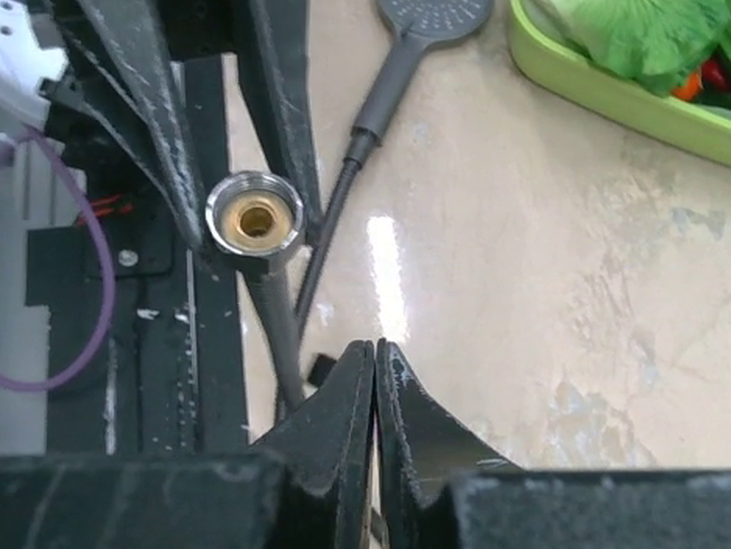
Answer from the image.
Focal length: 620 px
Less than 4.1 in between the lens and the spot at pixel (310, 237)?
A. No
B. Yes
A
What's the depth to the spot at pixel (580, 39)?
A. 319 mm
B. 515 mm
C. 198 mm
B
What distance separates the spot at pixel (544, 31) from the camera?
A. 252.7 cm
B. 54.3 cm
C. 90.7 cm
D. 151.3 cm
B
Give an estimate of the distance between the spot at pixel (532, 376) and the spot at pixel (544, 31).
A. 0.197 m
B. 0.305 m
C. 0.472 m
B
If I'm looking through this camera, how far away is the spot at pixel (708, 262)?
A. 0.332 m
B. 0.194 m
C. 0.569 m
C
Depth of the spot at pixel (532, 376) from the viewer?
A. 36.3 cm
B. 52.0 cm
B
